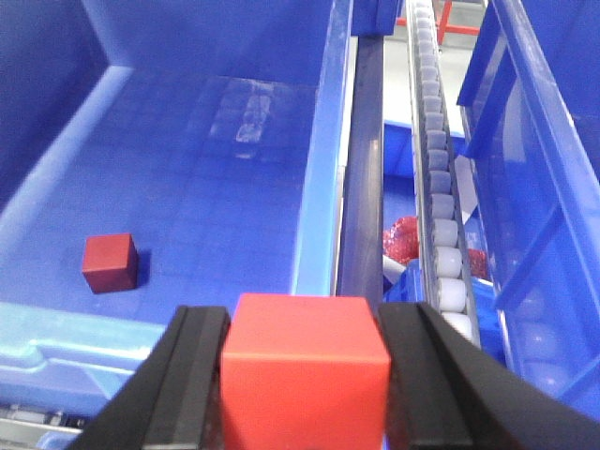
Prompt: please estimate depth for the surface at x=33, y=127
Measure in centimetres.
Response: Close to 51.2 cm.

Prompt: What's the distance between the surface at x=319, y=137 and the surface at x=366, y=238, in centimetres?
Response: Close to 16.6 cm.

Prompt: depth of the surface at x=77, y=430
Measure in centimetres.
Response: 31.9 cm, roughly.

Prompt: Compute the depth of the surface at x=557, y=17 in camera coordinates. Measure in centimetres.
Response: The camera is 50.7 cm from the surface at x=557, y=17.

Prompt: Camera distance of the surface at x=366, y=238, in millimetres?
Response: Approximately 425 mm.

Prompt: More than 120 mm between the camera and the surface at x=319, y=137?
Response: yes

